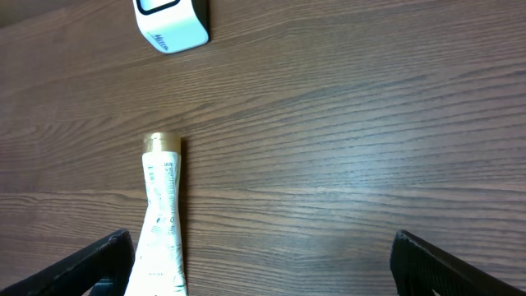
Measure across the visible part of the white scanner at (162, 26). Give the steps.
True size ≈ 9.4 cm
Edge pixels: (138, 26), (206, 26)
Size in pixels = 206 - 138 = 68 px
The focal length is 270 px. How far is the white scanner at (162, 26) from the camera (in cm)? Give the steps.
Depth = focal length * true size / size in pixels = 270 * 9.4 / 68 = 37.3 cm
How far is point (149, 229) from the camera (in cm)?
32.7
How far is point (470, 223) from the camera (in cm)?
24.9
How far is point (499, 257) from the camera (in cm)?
23.8
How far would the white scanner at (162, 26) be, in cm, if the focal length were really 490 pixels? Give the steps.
Depth = focal length * true size / size in pixels = 490 * 9.4 / 68 = 67.7 cm
